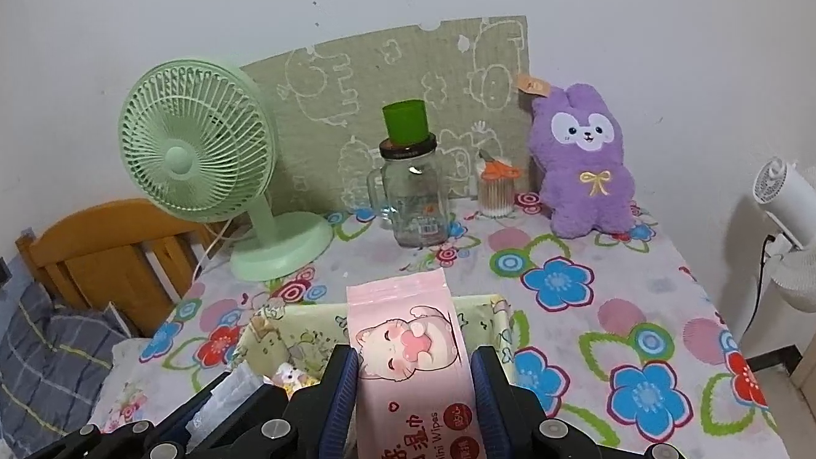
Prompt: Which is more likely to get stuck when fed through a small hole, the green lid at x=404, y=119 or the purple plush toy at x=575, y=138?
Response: the purple plush toy

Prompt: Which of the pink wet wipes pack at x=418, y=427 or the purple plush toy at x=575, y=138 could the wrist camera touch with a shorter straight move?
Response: the pink wet wipes pack

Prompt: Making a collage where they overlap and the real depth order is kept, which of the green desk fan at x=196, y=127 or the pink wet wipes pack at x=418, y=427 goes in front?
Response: the pink wet wipes pack

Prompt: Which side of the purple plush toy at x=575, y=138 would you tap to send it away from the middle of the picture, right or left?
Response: left

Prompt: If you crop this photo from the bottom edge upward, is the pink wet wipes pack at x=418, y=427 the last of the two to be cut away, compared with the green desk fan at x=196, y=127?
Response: no

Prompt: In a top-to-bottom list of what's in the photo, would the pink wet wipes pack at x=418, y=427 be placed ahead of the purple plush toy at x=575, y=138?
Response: no

